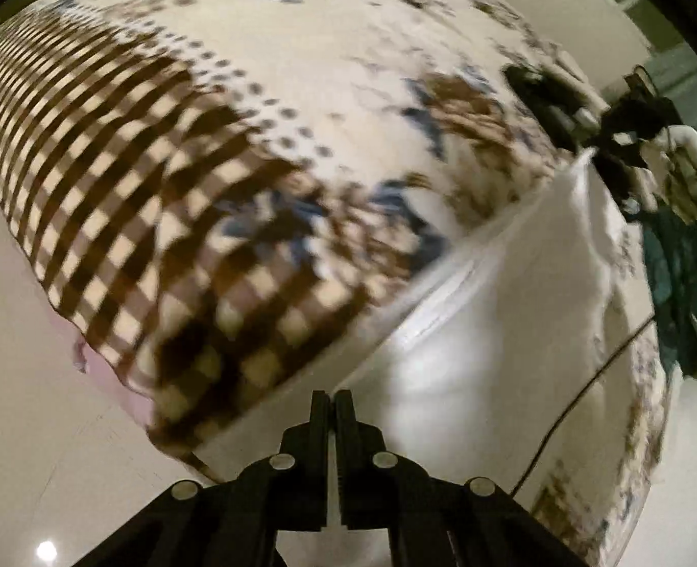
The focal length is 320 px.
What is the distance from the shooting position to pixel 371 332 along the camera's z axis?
182 mm

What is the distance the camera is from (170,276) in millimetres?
140

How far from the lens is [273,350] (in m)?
0.157

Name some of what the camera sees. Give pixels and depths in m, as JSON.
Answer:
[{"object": "small white cloth garment", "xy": [494, 337], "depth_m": 0.220}]

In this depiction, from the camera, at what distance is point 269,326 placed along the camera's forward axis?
160mm

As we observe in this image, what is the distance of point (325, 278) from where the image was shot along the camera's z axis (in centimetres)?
18.1

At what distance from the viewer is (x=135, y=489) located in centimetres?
47.0

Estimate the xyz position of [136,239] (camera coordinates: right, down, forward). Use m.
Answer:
(-0.116, -0.027, 0.142)

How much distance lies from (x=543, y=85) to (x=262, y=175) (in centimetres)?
51.9

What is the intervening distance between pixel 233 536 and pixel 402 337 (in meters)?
0.156

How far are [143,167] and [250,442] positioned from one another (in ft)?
0.558

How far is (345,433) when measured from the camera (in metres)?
0.085

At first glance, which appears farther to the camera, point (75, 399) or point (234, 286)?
point (75, 399)

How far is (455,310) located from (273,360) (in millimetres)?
128

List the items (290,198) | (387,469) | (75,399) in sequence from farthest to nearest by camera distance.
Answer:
(75,399) > (290,198) > (387,469)

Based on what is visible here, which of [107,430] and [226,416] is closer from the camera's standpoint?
[226,416]

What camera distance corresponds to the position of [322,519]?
60 mm

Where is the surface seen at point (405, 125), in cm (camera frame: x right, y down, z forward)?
(5.2, -14.0, 24.9)
